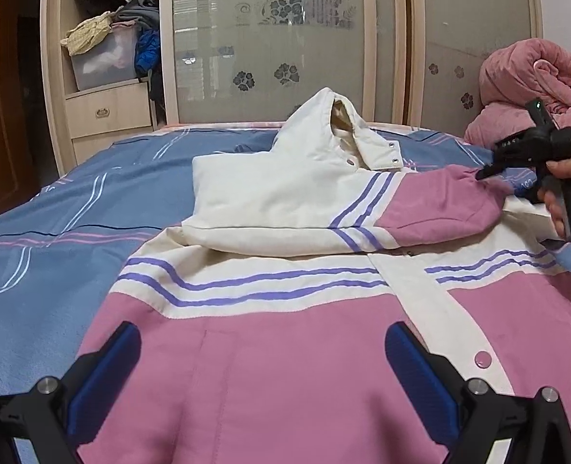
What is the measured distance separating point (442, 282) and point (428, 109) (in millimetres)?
1133

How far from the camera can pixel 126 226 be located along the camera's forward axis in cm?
33.2

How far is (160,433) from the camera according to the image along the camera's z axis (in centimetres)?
12.1

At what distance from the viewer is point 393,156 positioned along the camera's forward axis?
497mm

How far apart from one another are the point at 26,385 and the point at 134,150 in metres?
0.703

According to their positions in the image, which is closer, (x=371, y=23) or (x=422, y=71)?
(x=371, y=23)

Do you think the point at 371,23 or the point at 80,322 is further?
the point at 371,23

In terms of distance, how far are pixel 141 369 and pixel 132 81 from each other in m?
1.224

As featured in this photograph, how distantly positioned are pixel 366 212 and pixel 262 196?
0.387 ft

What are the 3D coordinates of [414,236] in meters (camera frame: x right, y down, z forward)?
(0.140, 0.004, 0.302)

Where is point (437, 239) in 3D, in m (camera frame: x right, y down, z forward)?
(0.170, 0.007, 0.303)

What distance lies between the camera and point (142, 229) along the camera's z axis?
325 mm

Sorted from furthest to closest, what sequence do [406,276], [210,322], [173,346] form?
[406,276] → [210,322] → [173,346]

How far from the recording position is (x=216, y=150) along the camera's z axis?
2.124 ft

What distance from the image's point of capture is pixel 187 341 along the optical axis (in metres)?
0.177

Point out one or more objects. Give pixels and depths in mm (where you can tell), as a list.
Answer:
- glass-door wardrobe [276, 27]
- rolled pink quilt [552, 85]
- blue striped cover [43, 245]: 288 mm

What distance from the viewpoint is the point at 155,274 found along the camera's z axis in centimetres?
22.1

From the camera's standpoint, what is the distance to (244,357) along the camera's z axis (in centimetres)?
17.1
